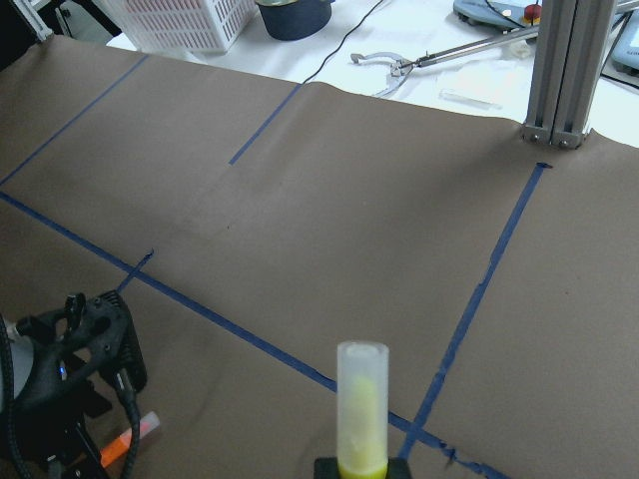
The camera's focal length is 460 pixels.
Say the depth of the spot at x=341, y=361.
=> Somewhere near 144 millimetres.
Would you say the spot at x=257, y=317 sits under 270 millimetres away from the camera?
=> no
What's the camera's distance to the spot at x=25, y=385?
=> Roughly 313 millimetres.
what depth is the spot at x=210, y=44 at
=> Close to 1070 millimetres.
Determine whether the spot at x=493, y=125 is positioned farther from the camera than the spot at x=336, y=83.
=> no
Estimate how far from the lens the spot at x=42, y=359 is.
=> It's 322 millimetres away.
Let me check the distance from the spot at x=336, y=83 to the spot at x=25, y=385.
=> Roughly 763 millimetres in a straight line.
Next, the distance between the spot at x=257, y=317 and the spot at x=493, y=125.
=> Approximately 388 millimetres.
